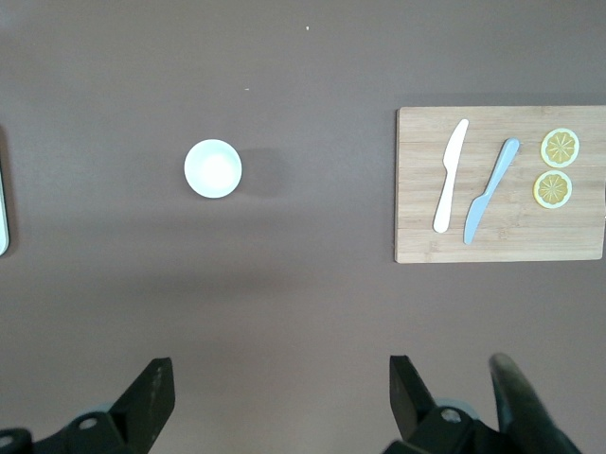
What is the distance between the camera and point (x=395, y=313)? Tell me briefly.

23.3 inches.

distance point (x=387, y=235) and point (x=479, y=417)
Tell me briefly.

Straight line: 14.0 inches.

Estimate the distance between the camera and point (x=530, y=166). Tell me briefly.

21.9 inches or so.

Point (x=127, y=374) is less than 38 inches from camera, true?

Yes.

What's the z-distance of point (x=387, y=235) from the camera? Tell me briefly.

Somewhere near 22.7 inches.

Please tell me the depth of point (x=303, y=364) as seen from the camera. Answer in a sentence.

I'd estimate 23.7 inches.

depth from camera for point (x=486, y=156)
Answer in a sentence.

That's 21.8 inches.

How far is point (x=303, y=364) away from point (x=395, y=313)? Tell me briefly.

About 6.8 inches.

